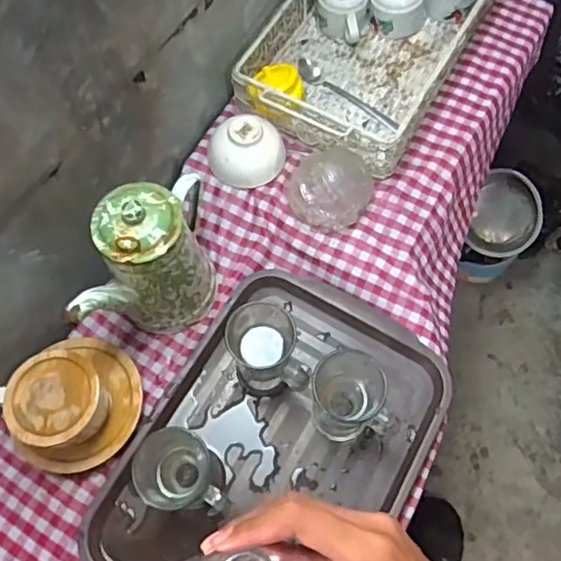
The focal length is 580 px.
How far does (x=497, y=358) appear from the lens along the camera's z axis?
1510 mm

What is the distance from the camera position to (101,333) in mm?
776

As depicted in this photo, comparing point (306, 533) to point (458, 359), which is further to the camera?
point (458, 359)

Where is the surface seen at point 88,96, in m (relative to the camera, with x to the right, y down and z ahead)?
(-0.200, -0.191, 0.597)

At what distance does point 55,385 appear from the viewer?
0.65 m

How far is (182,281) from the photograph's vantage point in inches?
26.95

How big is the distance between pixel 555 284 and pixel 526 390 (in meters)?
0.30

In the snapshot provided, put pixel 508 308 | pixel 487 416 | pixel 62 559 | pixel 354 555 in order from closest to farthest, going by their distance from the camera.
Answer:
pixel 354 555 < pixel 62 559 < pixel 487 416 < pixel 508 308

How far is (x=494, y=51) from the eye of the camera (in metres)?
0.90

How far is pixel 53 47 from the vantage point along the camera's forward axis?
0.52 m

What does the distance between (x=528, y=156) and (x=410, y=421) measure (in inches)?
31.51

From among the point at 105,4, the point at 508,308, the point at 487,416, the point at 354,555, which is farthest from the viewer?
the point at 508,308

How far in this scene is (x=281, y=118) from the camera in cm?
83.5

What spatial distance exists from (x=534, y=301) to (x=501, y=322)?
0.11m

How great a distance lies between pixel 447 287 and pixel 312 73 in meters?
0.38

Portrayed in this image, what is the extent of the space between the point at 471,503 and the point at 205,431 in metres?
0.92

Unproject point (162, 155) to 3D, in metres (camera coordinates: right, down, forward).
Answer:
(-0.163, -0.174, 0.798)

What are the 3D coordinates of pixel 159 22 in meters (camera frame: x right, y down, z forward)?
(-0.136, -0.291, 0.639)

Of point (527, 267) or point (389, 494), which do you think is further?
point (527, 267)

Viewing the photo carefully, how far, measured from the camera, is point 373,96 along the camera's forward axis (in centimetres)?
86.8

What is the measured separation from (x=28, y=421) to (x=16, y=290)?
143 mm

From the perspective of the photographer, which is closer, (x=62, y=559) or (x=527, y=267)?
(x=62, y=559)

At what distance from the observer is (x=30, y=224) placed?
625 millimetres
